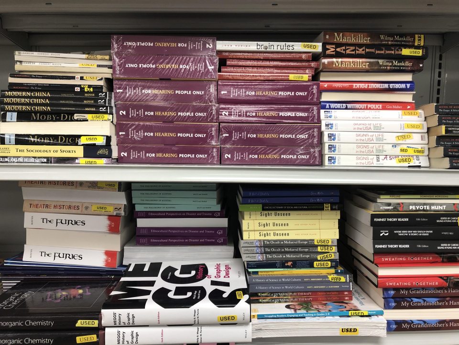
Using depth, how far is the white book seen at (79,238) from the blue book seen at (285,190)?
0.487 m
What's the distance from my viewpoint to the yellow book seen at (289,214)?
0.840 m
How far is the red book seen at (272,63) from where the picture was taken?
0.831 m
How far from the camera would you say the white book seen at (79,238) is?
0.885 m
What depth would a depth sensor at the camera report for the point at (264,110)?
0.819 m
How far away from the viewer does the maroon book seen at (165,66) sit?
0.815 m
